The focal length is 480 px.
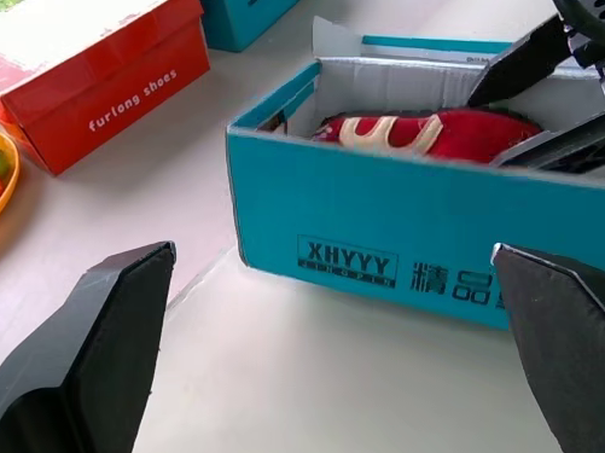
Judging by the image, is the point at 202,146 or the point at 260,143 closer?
the point at 260,143

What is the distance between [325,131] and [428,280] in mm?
120

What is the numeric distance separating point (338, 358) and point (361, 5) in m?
0.435

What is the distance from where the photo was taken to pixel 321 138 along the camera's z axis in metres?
0.294

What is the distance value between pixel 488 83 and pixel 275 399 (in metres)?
0.213

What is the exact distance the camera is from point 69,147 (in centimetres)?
39.5

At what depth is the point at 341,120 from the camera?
11.67 inches

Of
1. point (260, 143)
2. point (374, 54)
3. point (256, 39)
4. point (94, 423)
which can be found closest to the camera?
point (94, 423)

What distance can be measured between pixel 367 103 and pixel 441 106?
0.047 meters

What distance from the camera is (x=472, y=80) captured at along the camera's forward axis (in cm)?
28.2

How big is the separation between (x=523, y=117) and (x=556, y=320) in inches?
8.79

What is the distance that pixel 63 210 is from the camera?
1.225 ft

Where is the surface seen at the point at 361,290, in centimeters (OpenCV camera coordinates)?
(3.0, 3.3, 24.5)

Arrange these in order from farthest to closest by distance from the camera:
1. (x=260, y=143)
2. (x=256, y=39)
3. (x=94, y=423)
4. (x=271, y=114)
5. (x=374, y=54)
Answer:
1. (x=256, y=39)
2. (x=374, y=54)
3. (x=271, y=114)
4. (x=260, y=143)
5. (x=94, y=423)

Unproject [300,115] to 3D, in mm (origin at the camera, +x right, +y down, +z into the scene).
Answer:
(-2, -70, 301)

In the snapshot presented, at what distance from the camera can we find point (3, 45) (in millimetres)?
385

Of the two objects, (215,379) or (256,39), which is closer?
(215,379)

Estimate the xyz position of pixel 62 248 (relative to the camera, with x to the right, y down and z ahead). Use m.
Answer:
(-0.177, 0.016, 0.348)

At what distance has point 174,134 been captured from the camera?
42.1 centimetres

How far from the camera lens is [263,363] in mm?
267

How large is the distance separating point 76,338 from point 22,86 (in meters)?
0.345

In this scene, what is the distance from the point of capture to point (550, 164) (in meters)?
0.229
